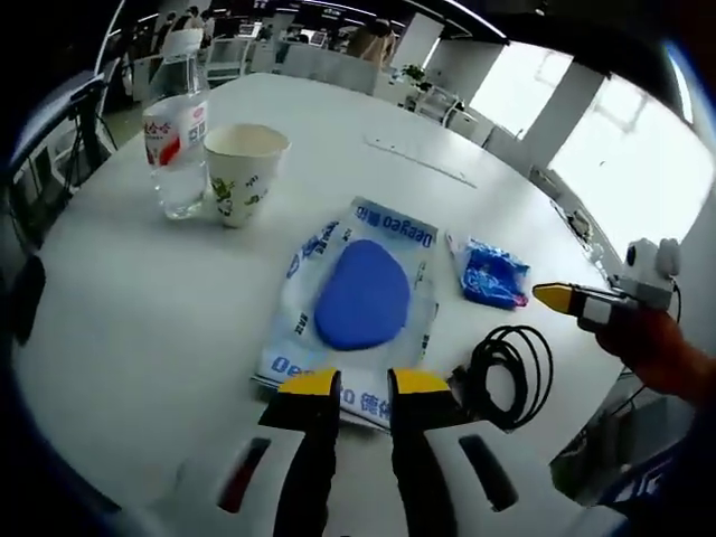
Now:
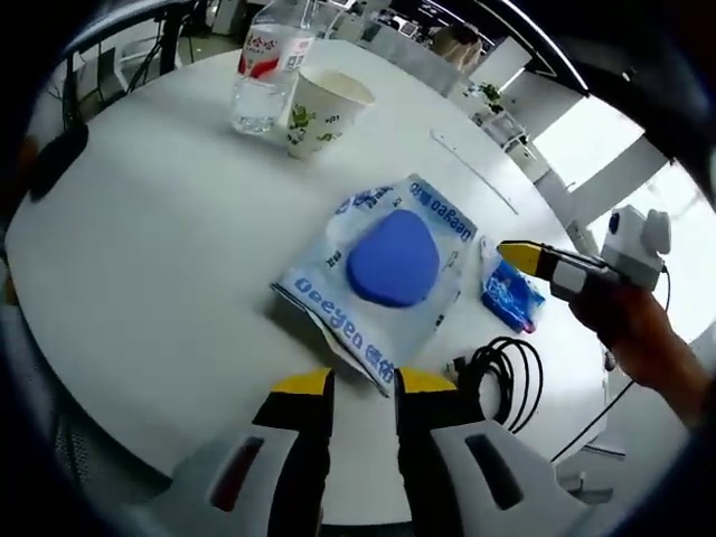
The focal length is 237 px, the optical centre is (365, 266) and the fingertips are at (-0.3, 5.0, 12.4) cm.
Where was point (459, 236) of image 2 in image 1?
[421, 244]
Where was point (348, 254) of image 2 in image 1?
[314, 313]
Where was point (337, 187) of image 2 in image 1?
[282, 244]
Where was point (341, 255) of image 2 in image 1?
[307, 317]
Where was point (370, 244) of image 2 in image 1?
[333, 292]
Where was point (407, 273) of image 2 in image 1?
[378, 306]
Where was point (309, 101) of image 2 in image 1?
[223, 171]
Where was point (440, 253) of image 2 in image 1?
[406, 270]
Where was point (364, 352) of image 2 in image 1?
[360, 404]
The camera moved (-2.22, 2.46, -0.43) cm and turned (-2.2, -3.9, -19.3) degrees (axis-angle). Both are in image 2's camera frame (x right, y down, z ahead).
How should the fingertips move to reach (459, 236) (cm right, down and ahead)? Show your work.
In image 1: (421, 244)
Lens distortion: too large to triangulate
Depth by eye ~ 24.9 cm
Right of the camera ~ 10.5 cm
Down from the camera ~ -3.3 cm
Offset = (right, down, depth) - fingertips = (10.5, -3.3, 24.9) - (-0.3, 5.0, 12.4) = (10.8, -8.3, 12.5) cm
Between the fingers? no
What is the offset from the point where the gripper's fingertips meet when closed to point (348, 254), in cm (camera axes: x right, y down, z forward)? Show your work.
In image 1: (314, 313)
Lens distortion: small
Corrected for the turn = (314, 313) rotated by (2.2, 3.9, 19.3) degrees = (320, 287)
Shift in y = 287 - 254 = 33 px
Pixels from centre = 287 - 266 = 21 px
Depth = (focal length * move down - pixels from centre * move ahead) / shift = (237 * 2.46 - 21 * (-0.43)) / 33 = (583.02 - (-9.03)) / 33 = 592.05 / 33 = 17.9 cm
Right of the camera = (x - centre x) * depth / focal length = (348 - 365) * 17.9 / 237 = -1.3 cm
Down from the camera = (y - centre y) * depth / focal length = (254 - 266) * 17.9 / 237 = -0.9 cm
Offset = (right, down, depth) - fingertips = (-1.3, -0.9, 17.9) - (-0.3, 5.0, 12.4) = (-1.0, -5.9, 5.5) cm
Between the fingers? no
